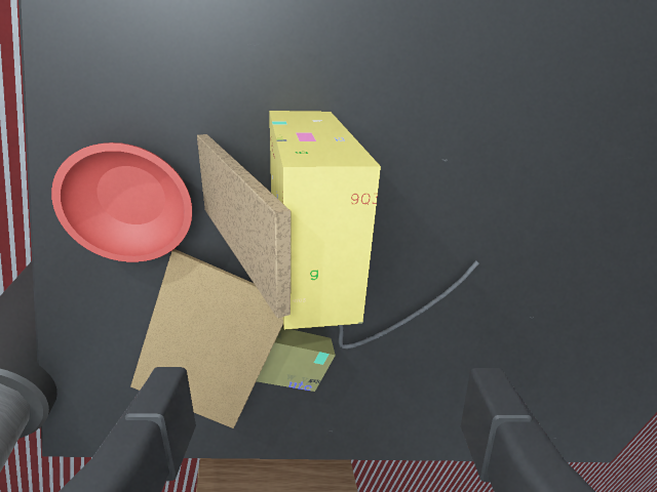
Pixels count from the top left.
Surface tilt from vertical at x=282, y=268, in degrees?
72
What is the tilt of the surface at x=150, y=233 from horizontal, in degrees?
39
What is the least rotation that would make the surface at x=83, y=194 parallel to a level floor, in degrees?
40
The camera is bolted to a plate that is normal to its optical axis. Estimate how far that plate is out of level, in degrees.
31
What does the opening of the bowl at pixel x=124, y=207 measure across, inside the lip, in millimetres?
74
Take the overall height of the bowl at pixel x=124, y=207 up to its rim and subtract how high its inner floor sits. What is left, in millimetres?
18
